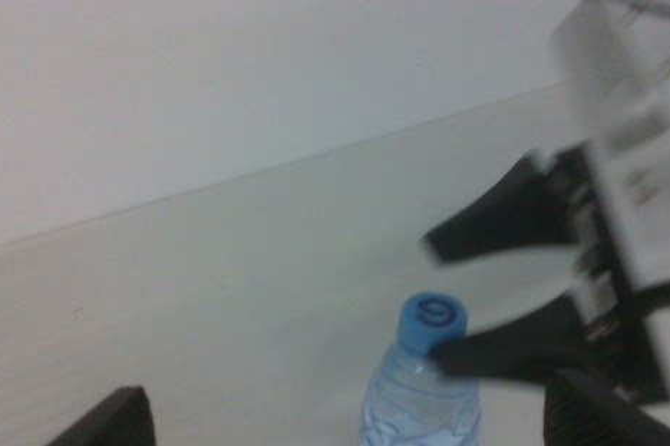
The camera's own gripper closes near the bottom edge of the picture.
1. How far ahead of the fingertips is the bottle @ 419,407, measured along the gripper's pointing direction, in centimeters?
About 16.9 centimeters.
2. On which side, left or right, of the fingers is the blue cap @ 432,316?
The blue cap @ 432,316? right.
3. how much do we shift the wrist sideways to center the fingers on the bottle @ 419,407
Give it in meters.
It comes to 0.037 meters right.
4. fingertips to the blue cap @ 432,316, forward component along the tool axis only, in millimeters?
Close to 170 millimeters.
